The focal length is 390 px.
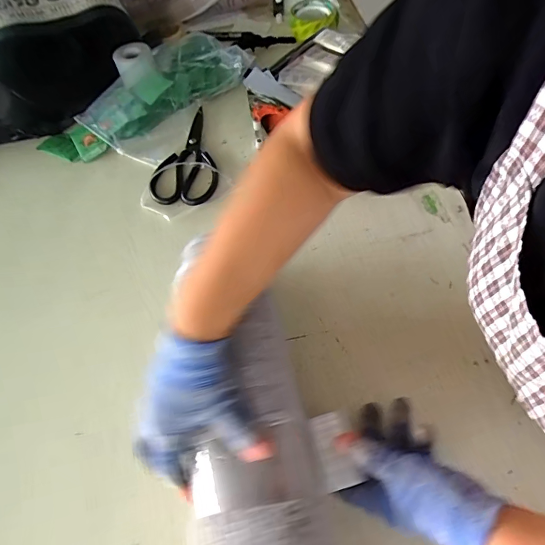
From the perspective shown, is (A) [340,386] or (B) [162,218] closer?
(A) [340,386]

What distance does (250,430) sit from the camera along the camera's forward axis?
32.3cm

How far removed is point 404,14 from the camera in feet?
0.79

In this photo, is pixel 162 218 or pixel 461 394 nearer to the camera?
pixel 461 394

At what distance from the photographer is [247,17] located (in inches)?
29.55

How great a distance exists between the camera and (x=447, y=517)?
289 mm

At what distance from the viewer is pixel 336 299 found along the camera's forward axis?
1.593 feet

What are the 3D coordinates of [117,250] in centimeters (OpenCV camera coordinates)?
(-21.9, -3.0, 54.6)

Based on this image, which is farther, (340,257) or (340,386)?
(340,257)

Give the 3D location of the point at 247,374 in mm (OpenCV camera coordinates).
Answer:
(-23, 92, 346)

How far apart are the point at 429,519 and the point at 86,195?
58.1 cm

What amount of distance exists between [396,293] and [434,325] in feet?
0.19

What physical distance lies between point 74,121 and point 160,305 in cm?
39.1

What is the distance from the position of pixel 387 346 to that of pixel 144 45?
623 mm

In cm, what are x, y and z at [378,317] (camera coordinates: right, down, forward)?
(12.9, 5.5, 47.1)

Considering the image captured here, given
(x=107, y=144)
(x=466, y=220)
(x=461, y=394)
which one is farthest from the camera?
(x=107, y=144)

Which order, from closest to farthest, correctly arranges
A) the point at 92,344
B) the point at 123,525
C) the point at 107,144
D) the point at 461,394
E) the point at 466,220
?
1. the point at 123,525
2. the point at 461,394
3. the point at 92,344
4. the point at 466,220
5. the point at 107,144

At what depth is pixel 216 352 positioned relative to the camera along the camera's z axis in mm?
322

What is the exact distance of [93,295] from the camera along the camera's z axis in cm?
50.2

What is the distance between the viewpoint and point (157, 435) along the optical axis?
32.3 cm

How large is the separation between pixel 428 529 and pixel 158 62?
0.72 m

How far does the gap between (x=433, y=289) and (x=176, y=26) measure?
70.3 centimetres

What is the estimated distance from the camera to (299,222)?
34.5 cm
